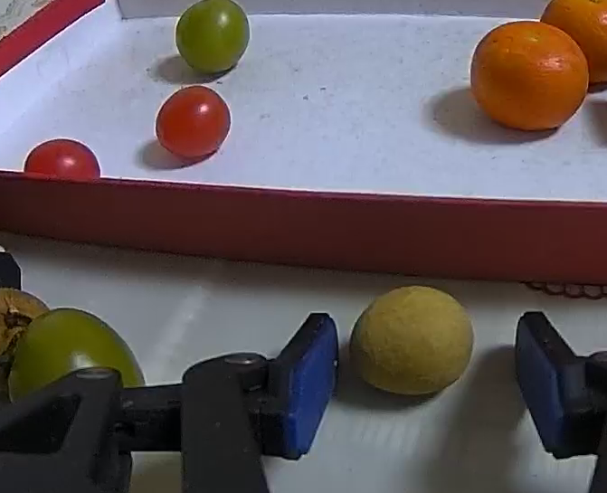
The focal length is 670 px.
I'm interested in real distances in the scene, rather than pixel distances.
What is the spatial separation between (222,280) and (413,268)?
0.057 m

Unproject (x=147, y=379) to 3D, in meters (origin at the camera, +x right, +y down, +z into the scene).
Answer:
(-0.043, 0.036, 0.178)

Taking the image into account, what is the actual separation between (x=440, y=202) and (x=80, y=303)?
0.115 metres

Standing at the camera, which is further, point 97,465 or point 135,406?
point 135,406

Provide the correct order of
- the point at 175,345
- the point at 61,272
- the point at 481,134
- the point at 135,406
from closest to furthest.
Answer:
the point at 135,406
the point at 175,345
the point at 61,272
the point at 481,134

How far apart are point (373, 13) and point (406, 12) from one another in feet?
0.057

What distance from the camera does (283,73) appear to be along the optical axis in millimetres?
294

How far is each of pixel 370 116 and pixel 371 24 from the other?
0.086m

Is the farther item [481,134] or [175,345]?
[481,134]

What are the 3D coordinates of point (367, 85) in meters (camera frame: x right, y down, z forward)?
(0.026, -0.067, 0.275)

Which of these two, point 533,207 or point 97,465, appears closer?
point 97,465

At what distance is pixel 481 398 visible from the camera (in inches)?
6.15

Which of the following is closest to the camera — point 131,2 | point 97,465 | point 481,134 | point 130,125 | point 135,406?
point 97,465

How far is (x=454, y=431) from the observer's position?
0.496 ft

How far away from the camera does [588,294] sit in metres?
0.174

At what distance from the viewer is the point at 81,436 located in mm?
79

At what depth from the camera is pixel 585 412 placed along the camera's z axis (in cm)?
9.3

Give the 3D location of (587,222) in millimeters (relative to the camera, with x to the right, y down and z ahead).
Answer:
(70, -5, 156)

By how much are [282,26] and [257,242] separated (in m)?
0.176

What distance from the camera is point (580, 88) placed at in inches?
8.51

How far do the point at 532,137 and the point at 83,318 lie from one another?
16.4cm

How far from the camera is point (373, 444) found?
0.153m

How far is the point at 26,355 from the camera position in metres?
0.152
